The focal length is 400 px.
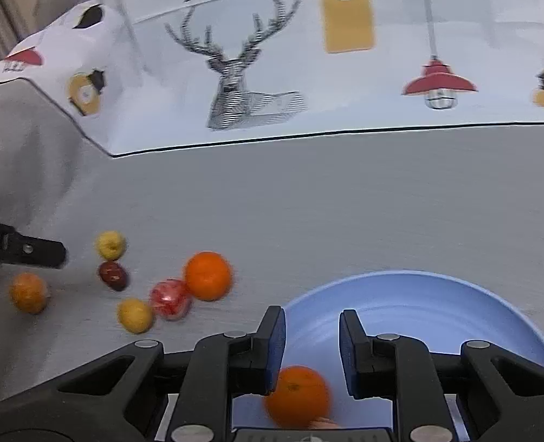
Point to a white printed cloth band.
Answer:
[371,39]

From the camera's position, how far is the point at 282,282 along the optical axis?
0.30 meters

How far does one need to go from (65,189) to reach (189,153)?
0.17 m

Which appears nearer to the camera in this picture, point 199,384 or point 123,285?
point 199,384

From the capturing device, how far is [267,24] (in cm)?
48.4

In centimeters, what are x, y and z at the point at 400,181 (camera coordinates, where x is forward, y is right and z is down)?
(33.8, 11.1, -3.4)

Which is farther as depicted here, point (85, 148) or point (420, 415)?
point (85, 148)

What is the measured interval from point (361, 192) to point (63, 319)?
295mm

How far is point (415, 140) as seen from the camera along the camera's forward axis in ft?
1.22

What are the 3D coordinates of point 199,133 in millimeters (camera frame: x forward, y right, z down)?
(486, -90, -107)

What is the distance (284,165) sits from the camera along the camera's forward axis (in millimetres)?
398

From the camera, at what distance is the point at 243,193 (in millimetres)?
385

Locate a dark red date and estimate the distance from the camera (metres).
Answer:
(114,275), 0.332 metres

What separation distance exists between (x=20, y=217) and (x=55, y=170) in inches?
2.96

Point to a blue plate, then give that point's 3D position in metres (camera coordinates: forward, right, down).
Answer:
(506, 310), at (0.203, 0.135, 0.052)

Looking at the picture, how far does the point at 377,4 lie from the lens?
42.8 centimetres

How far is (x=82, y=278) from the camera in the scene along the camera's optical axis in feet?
1.19

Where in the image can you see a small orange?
(28, 291)

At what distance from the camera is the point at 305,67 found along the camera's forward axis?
0.47 m

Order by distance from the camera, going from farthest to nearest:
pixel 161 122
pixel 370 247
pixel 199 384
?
1. pixel 161 122
2. pixel 370 247
3. pixel 199 384

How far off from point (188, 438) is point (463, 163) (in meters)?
0.34

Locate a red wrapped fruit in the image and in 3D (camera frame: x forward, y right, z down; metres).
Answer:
[170,298], at (0.287, -0.074, 0.056)
